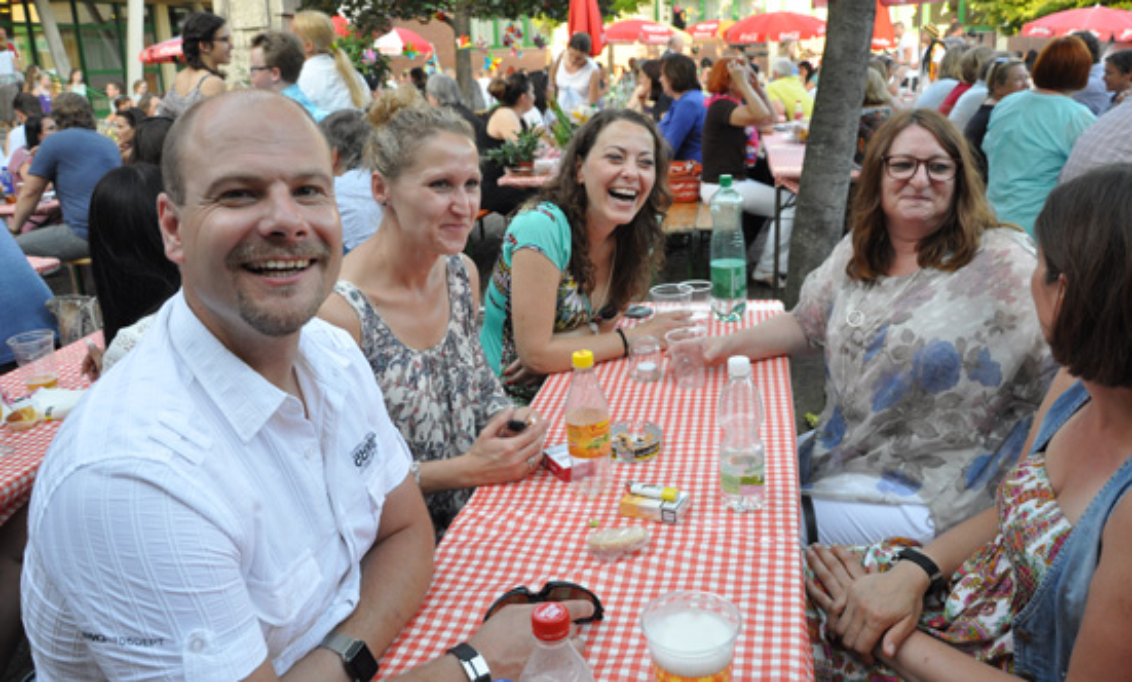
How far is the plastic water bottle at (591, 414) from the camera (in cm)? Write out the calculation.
Endpoints: (583, 350), (593, 497)
True size ≈ 38.8 cm
Size in pixels = √((593 − 583)² + (497 − 350)²) = 147 px
Focal length ≈ 820 px
Depth = focal length × true size ÷ size in pixels = 820 × 38.8 ÷ 147 = 216.4 cm
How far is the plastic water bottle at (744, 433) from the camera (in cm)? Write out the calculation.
Endpoints: (738, 356), (741, 512)
True size ≈ 39.6 cm
Size in pixels = √((741 − 738)² + (512 − 356)²) = 156 px
Depth = focal length × true size ÷ size in pixels = 820 × 39.6 ÷ 156 = 208.2 cm
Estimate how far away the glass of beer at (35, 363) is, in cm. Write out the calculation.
Endpoints: (32, 330), (32, 391)
True size ≈ 22.9 cm
Size in pixels = 391 − 330 = 61 px
Depth = focal length × true size ÷ size in pixels = 820 × 22.9 ÷ 61 = 307.8 cm
